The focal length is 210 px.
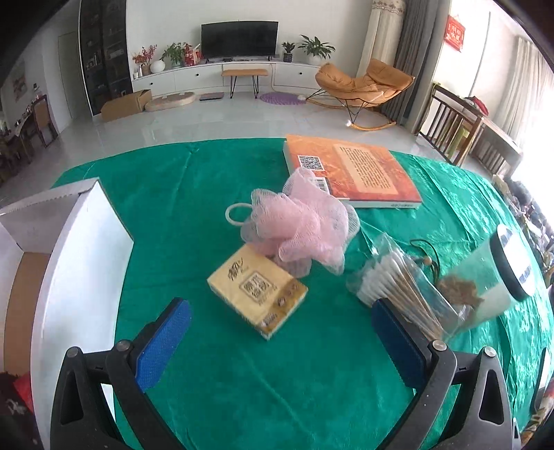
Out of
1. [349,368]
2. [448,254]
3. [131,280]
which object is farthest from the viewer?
[448,254]

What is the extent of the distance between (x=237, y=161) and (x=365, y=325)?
29.2 cm

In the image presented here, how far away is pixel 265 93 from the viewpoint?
203.7 centimetres

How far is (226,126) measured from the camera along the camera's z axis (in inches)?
60.05

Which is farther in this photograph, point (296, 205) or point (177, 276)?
point (177, 276)

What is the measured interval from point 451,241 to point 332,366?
10.87 inches

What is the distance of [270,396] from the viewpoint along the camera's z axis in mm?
144

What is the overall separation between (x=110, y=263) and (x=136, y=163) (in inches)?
9.19

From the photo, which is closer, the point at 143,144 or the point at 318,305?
the point at 318,305

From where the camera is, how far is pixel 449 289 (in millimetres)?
190

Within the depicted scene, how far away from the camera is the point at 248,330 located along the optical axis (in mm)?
178

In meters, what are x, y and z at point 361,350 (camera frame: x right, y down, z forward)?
(0.077, 0.105, 0.172)

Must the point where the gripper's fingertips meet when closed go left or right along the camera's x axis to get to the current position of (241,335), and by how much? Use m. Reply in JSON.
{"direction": "left", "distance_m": 0.034}

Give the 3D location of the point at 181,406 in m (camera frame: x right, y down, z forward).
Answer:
(-0.084, 0.143, 0.128)

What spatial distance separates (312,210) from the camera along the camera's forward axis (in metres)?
0.171

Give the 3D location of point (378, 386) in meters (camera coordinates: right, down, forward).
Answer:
(0.093, 0.138, 0.150)

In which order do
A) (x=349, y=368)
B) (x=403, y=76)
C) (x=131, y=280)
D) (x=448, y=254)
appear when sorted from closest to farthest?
(x=349, y=368) < (x=131, y=280) < (x=448, y=254) < (x=403, y=76)

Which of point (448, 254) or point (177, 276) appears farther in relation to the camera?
point (448, 254)

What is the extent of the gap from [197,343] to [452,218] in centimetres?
43.5

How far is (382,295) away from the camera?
18.2 cm

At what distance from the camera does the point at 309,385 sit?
0.153m

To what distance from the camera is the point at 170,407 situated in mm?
124

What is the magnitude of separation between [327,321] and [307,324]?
0.020 m

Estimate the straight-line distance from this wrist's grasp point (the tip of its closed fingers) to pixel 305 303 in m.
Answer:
0.077

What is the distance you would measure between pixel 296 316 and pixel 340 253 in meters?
0.072

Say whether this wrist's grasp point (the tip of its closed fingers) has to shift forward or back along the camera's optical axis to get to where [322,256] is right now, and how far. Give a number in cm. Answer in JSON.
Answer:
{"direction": "forward", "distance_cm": 5.4}

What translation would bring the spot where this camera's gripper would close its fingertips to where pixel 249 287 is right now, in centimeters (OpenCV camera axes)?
(-2.5, 0.6, 4.7)
